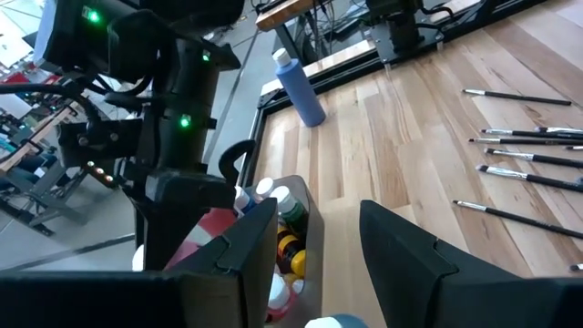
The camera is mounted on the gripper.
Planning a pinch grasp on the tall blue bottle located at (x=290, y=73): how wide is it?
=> Probably around 4.6 cm.
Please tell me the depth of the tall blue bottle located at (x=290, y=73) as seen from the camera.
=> Approximately 55.0 cm.
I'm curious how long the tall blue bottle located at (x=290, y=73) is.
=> I make the tall blue bottle located at (x=290, y=73) about 16.8 cm.
